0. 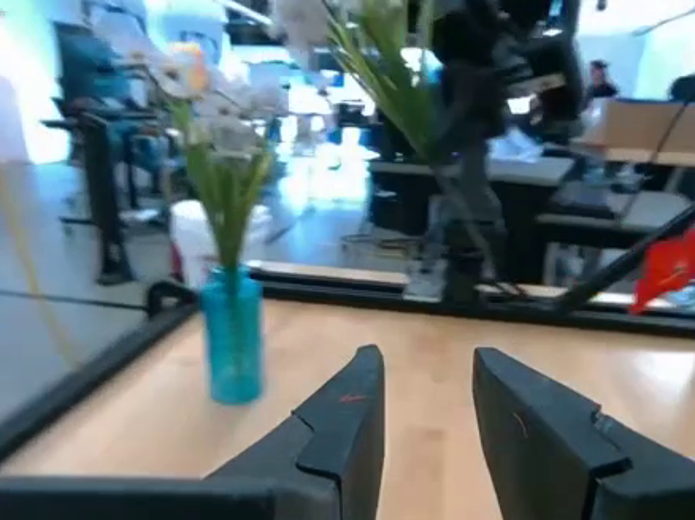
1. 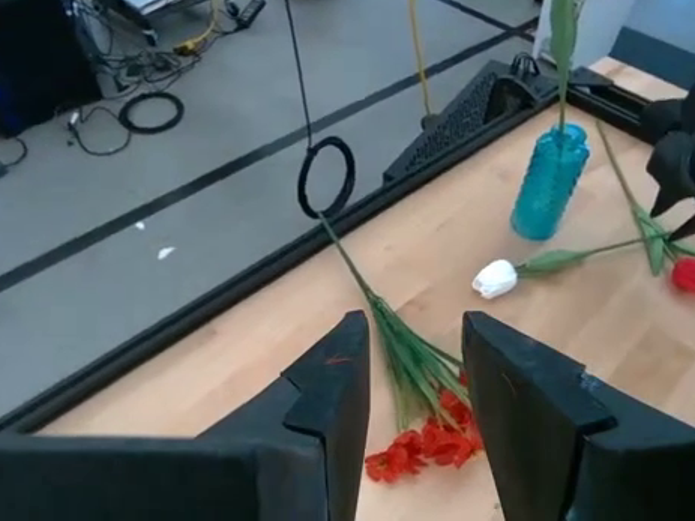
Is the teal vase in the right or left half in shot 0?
left
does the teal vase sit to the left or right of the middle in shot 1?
right
